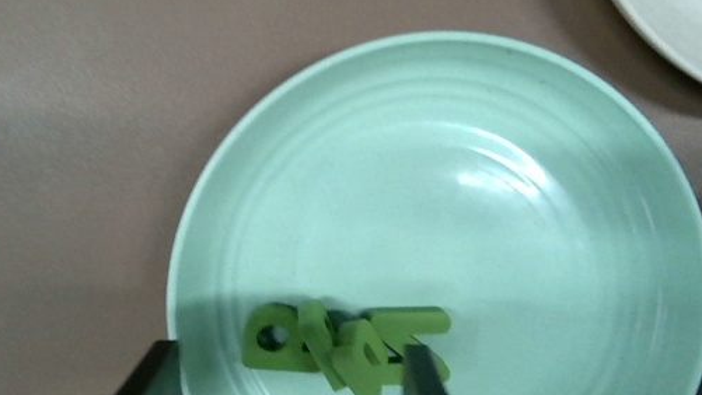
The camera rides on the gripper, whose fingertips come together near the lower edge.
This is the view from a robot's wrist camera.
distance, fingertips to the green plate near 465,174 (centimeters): 10
